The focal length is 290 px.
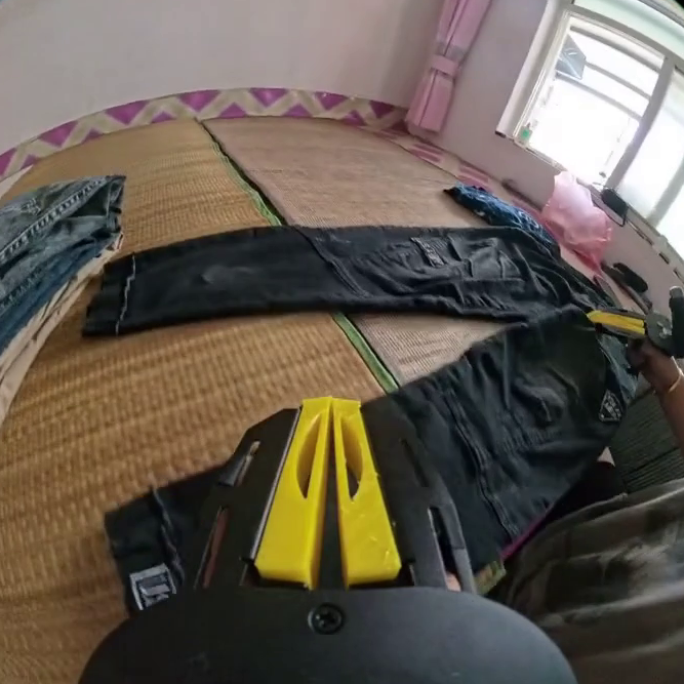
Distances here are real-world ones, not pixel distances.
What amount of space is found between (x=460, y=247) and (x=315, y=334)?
486 mm

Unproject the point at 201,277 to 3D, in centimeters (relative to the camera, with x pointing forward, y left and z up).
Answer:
(40.2, 20.7, 10.3)

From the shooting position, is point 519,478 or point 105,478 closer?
point 105,478

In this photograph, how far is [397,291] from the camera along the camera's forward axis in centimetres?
48.0

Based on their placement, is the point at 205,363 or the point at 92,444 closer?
the point at 92,444

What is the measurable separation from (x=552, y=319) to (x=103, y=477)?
79.3cm

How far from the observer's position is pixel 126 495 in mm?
197

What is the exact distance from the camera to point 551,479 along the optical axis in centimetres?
31.1

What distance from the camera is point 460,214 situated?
2.852ft

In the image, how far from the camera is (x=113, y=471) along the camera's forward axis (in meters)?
0.207

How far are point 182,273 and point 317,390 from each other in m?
0.282

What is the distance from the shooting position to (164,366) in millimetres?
301

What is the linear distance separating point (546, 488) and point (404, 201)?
2.629 feet

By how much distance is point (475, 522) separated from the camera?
251mm

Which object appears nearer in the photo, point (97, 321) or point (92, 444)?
point (92, 444)

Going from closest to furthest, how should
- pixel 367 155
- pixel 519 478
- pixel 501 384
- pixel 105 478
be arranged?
pixel 105 478, pixel 519 478, pixel 501 384, pixel 367 155

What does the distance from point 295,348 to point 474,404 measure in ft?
0.811

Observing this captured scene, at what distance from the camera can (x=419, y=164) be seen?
4.249 ft

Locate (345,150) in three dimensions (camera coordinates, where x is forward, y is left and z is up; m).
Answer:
(1.164, -0.018, 0.861)

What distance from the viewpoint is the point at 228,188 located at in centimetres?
63.9

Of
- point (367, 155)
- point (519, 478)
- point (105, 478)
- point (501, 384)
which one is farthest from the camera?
point (367, 155)

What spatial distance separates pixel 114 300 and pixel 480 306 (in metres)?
0.612

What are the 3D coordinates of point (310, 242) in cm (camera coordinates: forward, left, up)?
(52.0, 5.7, 18.4)
